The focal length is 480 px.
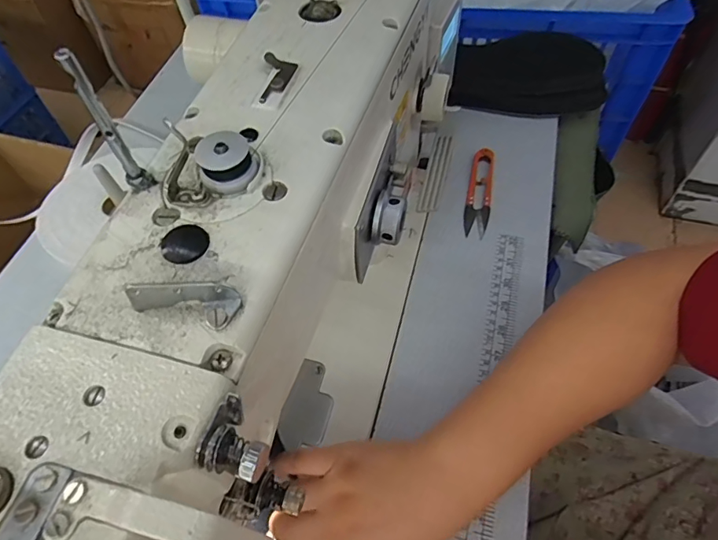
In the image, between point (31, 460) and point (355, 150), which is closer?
point (31, 460)

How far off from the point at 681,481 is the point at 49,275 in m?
0.659

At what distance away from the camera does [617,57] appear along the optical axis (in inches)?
25.43

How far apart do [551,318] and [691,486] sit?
0.279 meters

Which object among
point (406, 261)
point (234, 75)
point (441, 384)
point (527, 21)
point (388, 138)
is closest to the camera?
point (234, 75)

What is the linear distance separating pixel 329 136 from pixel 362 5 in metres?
0.119

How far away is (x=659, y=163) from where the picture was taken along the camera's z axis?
1.494 metres

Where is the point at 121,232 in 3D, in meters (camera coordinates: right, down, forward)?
(-0.109, -0.017, 0.220)

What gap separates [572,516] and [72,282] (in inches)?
19.97

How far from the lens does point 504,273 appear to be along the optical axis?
0.466 meters

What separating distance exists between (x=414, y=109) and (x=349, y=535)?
33.1cm

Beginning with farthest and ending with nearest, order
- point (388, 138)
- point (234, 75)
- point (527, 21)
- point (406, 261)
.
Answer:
1. point (527, 21)
2. point (406, 261)
3. point (388, 138)
4. point (234, 75)

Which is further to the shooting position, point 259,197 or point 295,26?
point 295,26

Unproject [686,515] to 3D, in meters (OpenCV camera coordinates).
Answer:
(0.293, 0.220, 0.429)

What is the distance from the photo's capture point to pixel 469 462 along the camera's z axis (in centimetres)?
29.1

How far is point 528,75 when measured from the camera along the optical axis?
57.4cm

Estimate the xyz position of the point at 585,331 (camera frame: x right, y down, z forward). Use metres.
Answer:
(0.145, 0.040, 0.307)

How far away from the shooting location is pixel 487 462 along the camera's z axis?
11.48 inches

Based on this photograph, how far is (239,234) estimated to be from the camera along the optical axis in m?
0.217

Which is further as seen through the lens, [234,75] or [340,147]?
[234,75]

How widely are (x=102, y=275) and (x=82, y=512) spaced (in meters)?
0.095

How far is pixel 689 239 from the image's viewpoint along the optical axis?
1458 millimetres

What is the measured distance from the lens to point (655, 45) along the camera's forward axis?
2.048 ft
